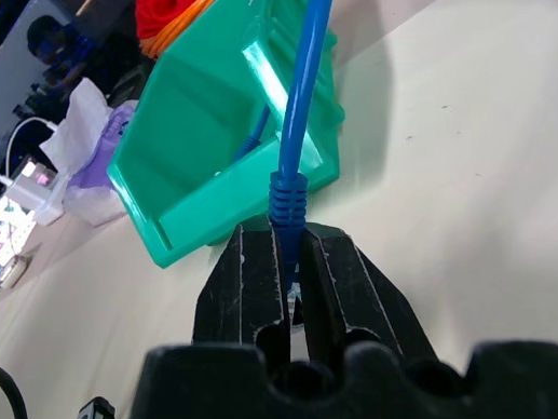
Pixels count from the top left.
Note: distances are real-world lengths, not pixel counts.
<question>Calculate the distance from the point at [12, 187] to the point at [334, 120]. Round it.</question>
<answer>Roughly 56 centimeters</answer>
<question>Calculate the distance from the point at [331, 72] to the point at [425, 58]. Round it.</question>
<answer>Roughly 6 centimeters</answer>
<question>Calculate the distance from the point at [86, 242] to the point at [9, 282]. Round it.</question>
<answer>Roughly 22 centimeters</answer>
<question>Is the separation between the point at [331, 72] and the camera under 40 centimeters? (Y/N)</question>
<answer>Y</answer>
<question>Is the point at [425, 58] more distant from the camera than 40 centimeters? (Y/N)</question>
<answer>N</answer>
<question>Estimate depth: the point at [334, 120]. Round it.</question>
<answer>Roughly 22 centimeters</answer>
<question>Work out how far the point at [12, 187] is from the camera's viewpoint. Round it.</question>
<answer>Roughly 60 centimeters</answer>
